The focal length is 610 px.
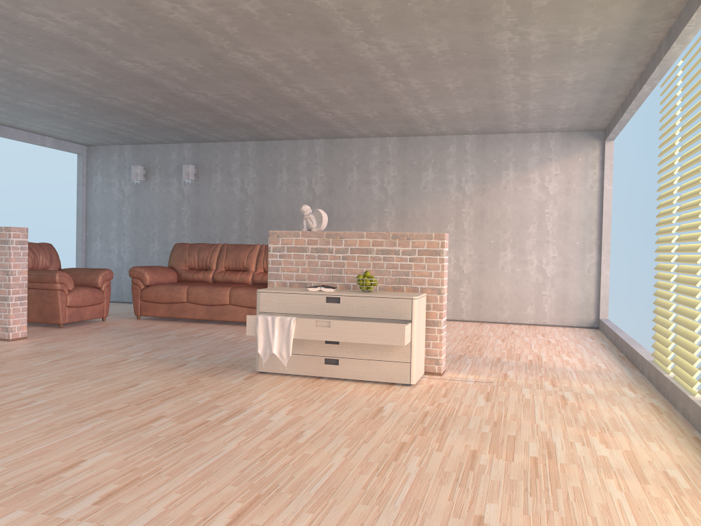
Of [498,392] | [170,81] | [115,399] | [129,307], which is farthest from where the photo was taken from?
[129,307]

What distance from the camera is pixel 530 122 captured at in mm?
7156

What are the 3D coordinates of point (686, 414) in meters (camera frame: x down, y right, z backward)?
(0.86, 1.90, -3.43)

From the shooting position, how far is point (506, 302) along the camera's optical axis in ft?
25.9

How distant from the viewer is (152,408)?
341cm

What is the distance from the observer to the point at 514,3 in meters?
3.78

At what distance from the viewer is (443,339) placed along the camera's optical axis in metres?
4.57

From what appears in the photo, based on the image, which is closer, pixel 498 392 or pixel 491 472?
pixel 491 472

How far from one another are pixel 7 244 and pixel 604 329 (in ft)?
20.9

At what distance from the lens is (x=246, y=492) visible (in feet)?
7.45

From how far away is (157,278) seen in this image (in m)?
7.56

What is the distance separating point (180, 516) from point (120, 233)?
816 centimetres

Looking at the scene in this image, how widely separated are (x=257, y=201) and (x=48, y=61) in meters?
3.96

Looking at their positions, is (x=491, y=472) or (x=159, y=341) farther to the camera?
(x=159, y=341)

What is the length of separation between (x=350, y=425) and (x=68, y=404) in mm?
1629

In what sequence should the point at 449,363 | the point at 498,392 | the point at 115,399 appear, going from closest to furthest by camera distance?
1. the point at 115,399
2. the point at 498,392
3. the point at 449,363

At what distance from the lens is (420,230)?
821 cm

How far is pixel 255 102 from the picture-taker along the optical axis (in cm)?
649

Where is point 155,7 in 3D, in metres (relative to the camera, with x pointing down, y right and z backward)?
(-1.67, -1.27, -3.97)

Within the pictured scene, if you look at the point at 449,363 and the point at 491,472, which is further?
the point at 449,363

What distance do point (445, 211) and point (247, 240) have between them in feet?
9.57

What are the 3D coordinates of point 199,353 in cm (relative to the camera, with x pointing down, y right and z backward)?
(77, -130, -522)

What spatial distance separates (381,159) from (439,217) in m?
1.13
